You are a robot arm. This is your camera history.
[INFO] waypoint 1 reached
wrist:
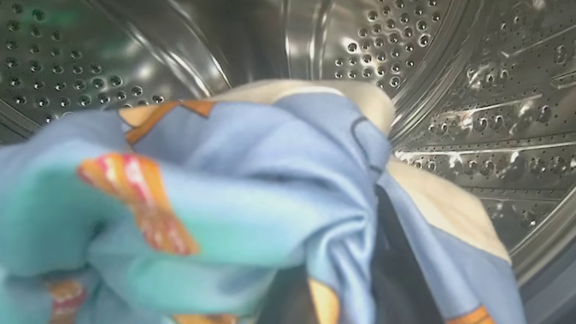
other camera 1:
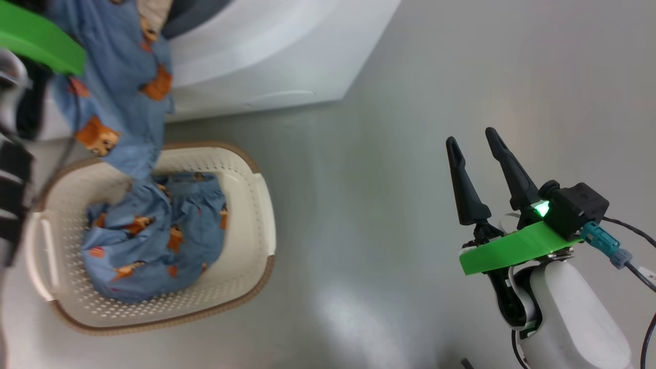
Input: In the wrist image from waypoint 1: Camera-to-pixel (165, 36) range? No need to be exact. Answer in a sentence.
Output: From where the picture was taken, pixel (165, 36) is about 37 cm away.
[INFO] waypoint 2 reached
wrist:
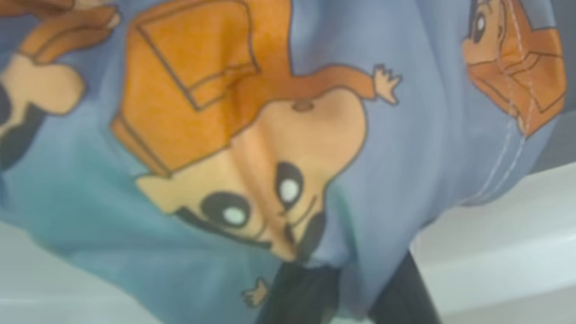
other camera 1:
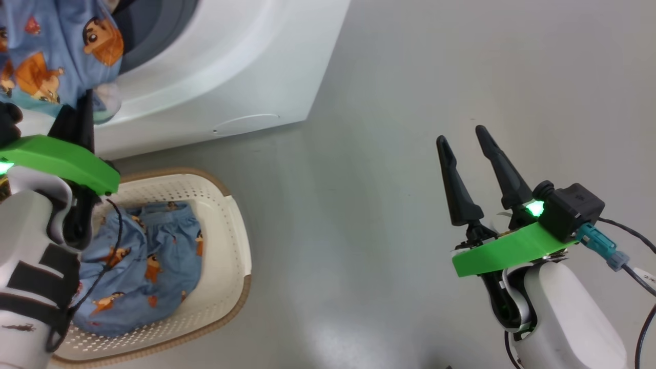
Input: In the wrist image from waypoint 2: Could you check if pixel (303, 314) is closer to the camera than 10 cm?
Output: Yes
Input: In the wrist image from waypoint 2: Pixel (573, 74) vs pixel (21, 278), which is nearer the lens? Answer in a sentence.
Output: Looking at pixel (573, 74) and pixel (21, 278), the camera sits closer to pixel (573, 74).
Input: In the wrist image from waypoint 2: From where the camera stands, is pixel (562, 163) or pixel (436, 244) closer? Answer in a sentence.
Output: Between pixel (562, 163) and pixel (436, 244), the one closer to the camera is pixel (562, 163).
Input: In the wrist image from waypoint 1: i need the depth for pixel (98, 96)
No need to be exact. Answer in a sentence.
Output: The distance from the camera to pixel (98, 96) is 39 cm.
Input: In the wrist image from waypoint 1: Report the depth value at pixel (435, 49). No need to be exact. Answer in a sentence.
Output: The z-distance from the camera to pixel (435, 49) is 41 cm.
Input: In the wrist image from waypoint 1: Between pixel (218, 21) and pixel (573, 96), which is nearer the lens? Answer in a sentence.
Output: Of pixel (218, 21) and pixel (573, 96), the one nearer the lens is pixel (573, 96).
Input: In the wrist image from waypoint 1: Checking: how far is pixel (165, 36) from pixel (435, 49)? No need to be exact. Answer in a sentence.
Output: Measured point to point, pixel (165, 36) and pixel (435, 49) are 25 cm apart.
